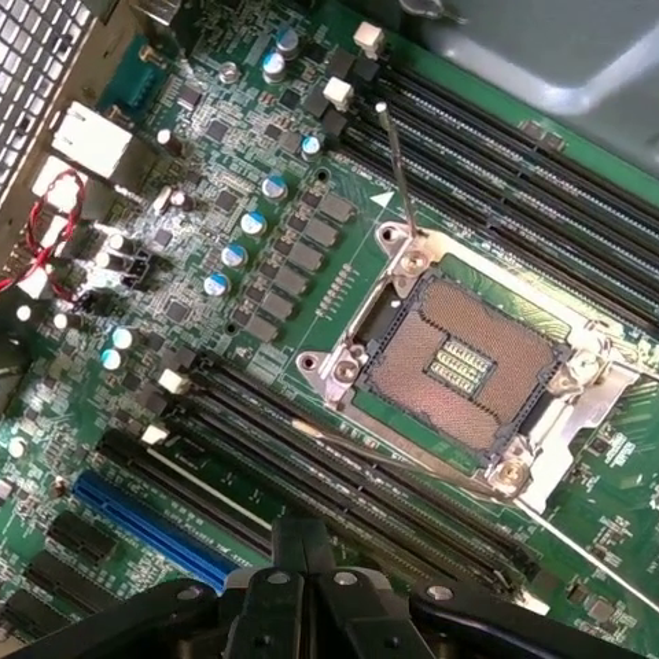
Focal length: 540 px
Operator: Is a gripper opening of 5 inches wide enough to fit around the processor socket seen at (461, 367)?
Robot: Yes.
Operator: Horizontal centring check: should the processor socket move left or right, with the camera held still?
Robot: left
